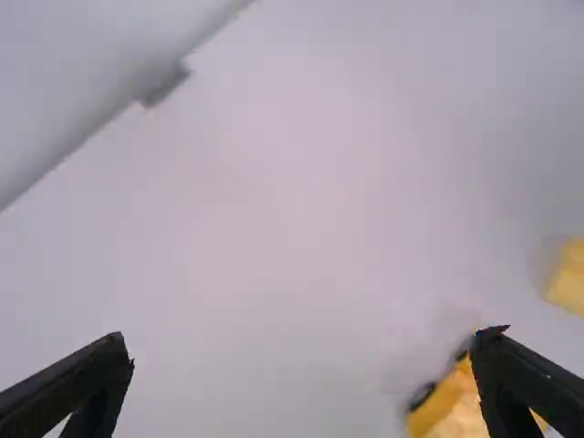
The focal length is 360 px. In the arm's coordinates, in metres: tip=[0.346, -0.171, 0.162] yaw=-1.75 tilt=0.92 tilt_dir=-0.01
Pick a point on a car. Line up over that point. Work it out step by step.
Car: pixel (447, 405)
Spot straight below the gripper: (355, 377)
Error right in the picture ≈ 0.058 m
Error up in the picture ≈ -0.018 m
Picture right, in the arm's axes = (cos(yaw), sin(yaw)) = (cos(-1.75), sin(-1.75)) = (-0.178, -0.984)
Picture up, in the arm's axes = (-sin(yaw), cos(yaw)) = (0.984, -0.178)
Move = error right × picture right + error up × picture up = 0.058 × (-0.178, -0.984) + (-0.018) × (0.984, -0.178) = (-0.028, -0.054) m
Target = tip + move = (0.346, -0.171) + (-0.028, -0.054) = (0.318, -0.225) m
Distance to move = √((-0.028)² + (-0.054)²) = 0.061 m
Lined up before the move (within 0.02 m)? 0.061 ≥ 0.02, so no
